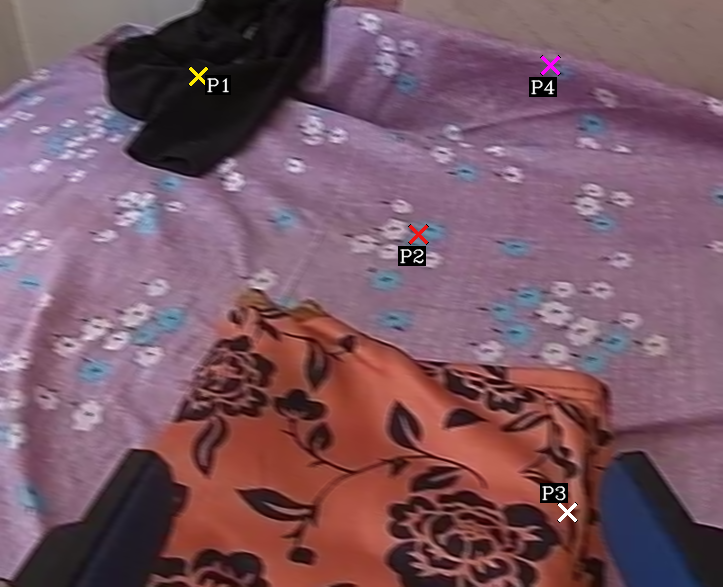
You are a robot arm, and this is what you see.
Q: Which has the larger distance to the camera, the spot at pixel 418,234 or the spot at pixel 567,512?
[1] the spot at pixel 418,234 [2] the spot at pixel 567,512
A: [1]
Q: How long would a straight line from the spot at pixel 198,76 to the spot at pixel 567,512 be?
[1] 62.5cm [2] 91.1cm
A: [1]
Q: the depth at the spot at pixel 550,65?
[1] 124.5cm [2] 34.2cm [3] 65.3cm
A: [3]
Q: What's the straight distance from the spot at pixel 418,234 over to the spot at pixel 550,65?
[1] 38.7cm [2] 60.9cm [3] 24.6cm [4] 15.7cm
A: [3]
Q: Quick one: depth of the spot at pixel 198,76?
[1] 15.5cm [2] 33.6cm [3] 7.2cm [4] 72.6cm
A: [4]
